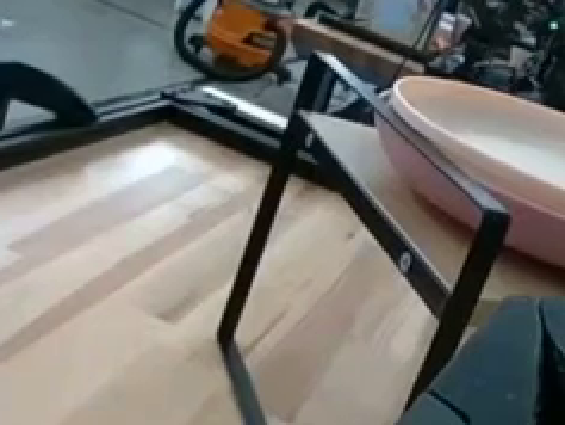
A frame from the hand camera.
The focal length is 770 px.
Q: Depth estimate for the point at (323, 311), please.
A) 0.133 m B) 0.551 m C) 0.271 m
A: B
Q: Note to self: check how much farther the point at (244, 270) is from the camera than the point at (470, 194).
A) 0.209 m B) 0.445 m
A: A
Q: farther from camera: the point at (382, 56) or the point at (58, 63)?
A) the point at (382, 56) B) the point at (58, 63)
A: B
Q: How far off is the point at (554, 263) from whoever took this picture?
A) 0.288 m B) 0.409 m
A: A
Q: If I'm looking through this camera, how far away is the point at (549, 206)?
A) 0.276 m B) 0.524 m
A: A
